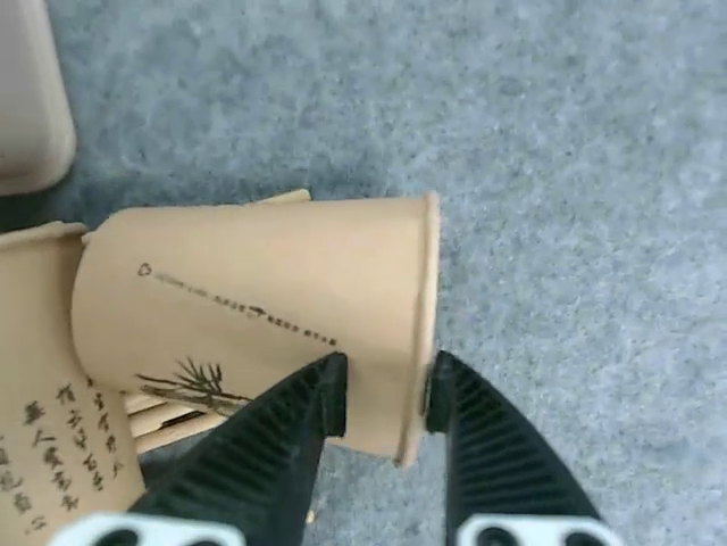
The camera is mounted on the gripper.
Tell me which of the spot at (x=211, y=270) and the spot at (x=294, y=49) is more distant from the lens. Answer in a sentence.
Of the spot at (x=211, y=270) and the spot at (x=294, y=49), the more remote from the camera is the spot at (x=294, y=49).
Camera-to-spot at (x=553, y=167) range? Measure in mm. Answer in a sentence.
The spot at (x=553, y=167) appears at a camera distance of 169 mm.
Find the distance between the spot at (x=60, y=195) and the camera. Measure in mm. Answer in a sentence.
The image puts the spot at (x=60, y=195) at a depth of 173 mm.
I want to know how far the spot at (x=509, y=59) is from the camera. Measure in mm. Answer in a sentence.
From where the picture was taken, the spot at (x=509, y=59) is about 165 mm away.
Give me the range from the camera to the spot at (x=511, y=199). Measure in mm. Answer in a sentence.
From the lens, the spot at (x=511, y=199) is about 171 mm away.
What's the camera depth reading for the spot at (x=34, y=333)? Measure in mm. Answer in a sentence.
From the viewpoint of this photo, the spot at (x=34, y=333) is 138 mm away.
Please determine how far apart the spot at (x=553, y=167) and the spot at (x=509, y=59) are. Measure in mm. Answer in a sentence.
The spot at (x=553, y=167) and the spot at (x=509, y=59) are 37 mm apart.
